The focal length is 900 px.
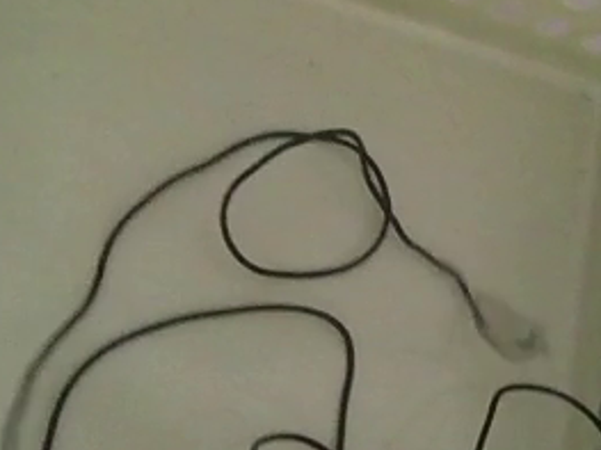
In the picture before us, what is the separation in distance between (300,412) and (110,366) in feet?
0.158

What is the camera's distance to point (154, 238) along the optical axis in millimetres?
235

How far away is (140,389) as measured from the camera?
0.741ft

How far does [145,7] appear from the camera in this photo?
24.9 centimetres

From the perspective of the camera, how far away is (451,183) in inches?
9.96

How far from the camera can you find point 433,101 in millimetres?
258

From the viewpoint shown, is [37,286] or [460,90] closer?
[37,286]

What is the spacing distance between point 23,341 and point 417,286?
100mm

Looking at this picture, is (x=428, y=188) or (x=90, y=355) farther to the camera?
(x=428, y=188)

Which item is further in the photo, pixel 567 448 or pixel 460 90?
pixel 460 90

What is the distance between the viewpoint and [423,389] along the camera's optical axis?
0.238 metres

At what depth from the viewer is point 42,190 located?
0.233m

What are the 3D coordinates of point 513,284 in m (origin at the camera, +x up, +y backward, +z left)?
(-0.017, -0.249, -0.060)

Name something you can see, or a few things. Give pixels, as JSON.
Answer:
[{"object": "black cable", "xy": [343, 412]}]

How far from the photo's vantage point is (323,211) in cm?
24.5

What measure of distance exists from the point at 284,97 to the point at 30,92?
0.064 metres

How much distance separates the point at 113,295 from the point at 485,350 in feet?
0.325

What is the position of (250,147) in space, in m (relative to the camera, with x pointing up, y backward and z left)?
(0.020, -0.246, 0.013)
